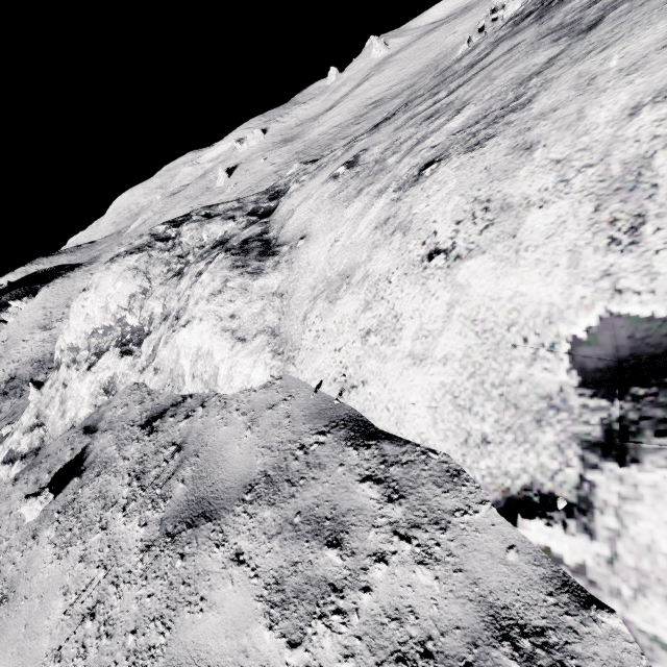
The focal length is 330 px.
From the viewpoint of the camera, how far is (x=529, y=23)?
222 inches

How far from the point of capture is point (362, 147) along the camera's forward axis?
5977 millimetres

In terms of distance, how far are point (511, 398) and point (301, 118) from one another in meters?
80.7

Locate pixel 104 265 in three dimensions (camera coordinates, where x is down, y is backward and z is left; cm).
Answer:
(-167, -815, 559)

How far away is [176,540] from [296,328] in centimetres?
219

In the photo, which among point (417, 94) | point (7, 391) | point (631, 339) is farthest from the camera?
point (7, 391)

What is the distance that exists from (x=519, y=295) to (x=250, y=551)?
2445 millimetres

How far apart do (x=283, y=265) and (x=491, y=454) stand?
3.62 m

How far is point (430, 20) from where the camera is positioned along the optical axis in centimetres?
7394

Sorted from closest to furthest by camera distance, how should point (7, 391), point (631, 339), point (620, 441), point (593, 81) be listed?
1. point (620, 441)
2. point (631, 339)
3. point (593, 81)
4. point (7, 391)

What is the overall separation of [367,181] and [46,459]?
7.26 m

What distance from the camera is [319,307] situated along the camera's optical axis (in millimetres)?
3572

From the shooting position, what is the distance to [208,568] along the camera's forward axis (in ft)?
7.91

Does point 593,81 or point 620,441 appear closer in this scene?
point 620,441

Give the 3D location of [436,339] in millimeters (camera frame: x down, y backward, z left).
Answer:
(40, -2332, -718)

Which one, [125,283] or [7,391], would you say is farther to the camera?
[7,391]

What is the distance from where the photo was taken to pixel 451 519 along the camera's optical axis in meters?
1.79

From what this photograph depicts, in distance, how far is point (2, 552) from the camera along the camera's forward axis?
4395mm

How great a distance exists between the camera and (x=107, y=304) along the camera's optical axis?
23.8ft

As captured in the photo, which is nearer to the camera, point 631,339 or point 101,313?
point 631,339

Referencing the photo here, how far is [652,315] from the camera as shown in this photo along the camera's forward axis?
5.04 ft

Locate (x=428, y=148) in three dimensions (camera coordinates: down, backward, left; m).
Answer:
(-2.03, -3.66, -1.05)

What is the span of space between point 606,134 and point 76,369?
31.0 ft
